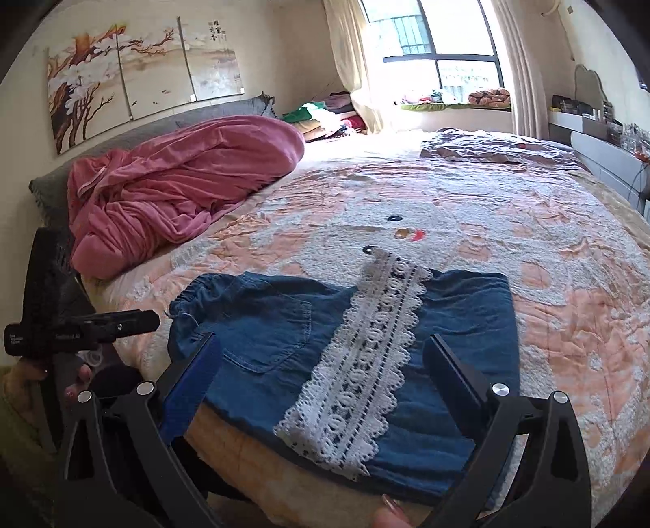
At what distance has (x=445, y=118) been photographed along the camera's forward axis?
85.56 inches

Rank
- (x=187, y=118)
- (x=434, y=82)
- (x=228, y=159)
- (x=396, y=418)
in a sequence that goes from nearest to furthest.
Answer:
(x=396, y=418), (x=228, y=159), (x=187, y=118), (x=434, y=82)

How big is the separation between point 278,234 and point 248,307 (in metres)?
0.245

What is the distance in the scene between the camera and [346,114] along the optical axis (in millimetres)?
2199

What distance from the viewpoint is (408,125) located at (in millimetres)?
2415

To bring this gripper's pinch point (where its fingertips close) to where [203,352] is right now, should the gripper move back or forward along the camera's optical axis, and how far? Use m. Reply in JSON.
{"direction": "back", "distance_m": 0.035}

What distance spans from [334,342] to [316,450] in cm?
9.2

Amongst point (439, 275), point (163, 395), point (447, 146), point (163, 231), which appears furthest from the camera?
point (447, 146)

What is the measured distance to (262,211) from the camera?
0.667 m

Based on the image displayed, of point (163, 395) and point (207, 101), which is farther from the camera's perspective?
point (207, 101)

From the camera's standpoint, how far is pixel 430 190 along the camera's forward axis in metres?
0.525

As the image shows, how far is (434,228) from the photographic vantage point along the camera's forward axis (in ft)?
1.224

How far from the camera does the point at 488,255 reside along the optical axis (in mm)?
289

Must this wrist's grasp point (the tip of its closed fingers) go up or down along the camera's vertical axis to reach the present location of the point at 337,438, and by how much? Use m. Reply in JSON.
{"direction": "down", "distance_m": 0.078}

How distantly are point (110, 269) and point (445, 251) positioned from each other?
0.812 meters

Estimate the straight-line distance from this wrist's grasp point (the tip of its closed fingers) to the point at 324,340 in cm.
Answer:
9.9

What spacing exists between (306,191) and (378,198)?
0.851 feet

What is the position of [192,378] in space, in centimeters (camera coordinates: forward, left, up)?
(8.1, 5.1, -4.4)

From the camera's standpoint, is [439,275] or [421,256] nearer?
[439,275]

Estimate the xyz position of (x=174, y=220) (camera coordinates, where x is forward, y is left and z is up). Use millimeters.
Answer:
(650, 449, 141)

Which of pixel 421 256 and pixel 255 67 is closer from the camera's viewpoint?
pixel 421 256

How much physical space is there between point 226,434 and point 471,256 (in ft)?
1.157

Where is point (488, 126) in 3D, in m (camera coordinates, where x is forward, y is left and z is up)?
(1.960, -1.811, 1.539)

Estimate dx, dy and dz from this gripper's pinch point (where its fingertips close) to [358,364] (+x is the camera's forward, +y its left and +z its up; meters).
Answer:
(0.051, -0.026, -0.039)

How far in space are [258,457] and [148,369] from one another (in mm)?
210

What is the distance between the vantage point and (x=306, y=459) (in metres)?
0.136

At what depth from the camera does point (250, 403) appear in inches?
7.24
